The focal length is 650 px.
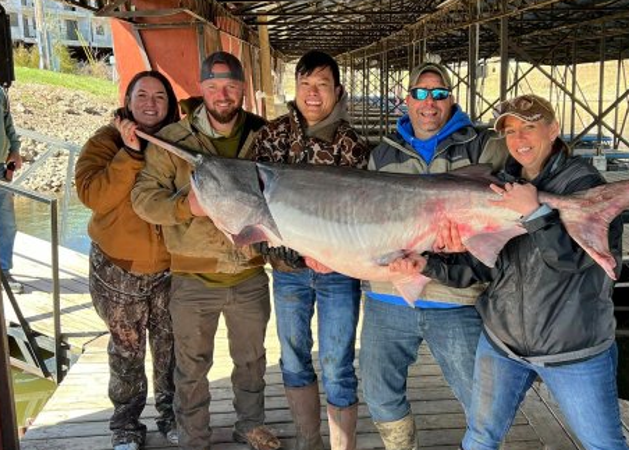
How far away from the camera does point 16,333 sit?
712 centimetres

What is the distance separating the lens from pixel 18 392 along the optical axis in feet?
25.7

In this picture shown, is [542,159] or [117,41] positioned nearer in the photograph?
[542,159]

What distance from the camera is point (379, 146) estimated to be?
3.14 m

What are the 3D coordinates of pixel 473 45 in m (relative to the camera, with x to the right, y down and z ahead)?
(2.57, -2.90, 10.23)

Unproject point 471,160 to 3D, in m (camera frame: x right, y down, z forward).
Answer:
(0.72, -0.29, 2.92)

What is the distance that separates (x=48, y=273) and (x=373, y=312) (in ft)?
21.9

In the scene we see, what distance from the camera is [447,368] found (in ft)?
10.3

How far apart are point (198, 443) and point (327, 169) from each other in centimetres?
180

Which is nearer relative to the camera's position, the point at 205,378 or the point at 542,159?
the point at 542,159

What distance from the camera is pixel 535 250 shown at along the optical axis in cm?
263

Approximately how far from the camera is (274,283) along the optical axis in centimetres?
340

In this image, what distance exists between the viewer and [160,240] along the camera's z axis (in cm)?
364

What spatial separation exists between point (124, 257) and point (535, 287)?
7.22 feet

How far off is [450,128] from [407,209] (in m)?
0.50

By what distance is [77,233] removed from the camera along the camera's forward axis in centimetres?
1371

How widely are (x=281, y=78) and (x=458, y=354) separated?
97.3ft

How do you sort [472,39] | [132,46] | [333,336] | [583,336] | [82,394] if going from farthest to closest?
[472,39] → [132,46] → [82,394] → [333,336] → [583,336]

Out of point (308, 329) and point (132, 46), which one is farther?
point (132, 46)

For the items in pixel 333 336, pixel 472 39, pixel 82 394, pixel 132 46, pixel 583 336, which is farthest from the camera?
pixel 472 39

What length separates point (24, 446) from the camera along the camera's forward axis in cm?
415

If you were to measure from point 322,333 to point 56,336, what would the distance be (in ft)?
13.7

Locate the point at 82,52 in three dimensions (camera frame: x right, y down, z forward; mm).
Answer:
(-17528, -13111, 49729)
